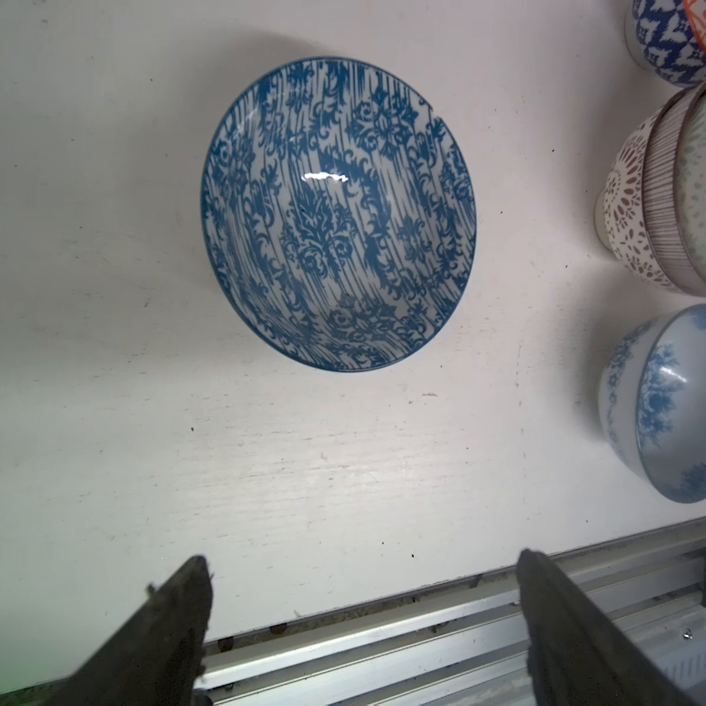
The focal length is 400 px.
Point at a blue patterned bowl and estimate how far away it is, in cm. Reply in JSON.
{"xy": [339, 199], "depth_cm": 20.6}
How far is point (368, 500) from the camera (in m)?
0.236
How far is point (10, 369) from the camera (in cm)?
17.2
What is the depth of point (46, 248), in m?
0.174
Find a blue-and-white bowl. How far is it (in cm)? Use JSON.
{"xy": [677, 398], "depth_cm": 29.8}
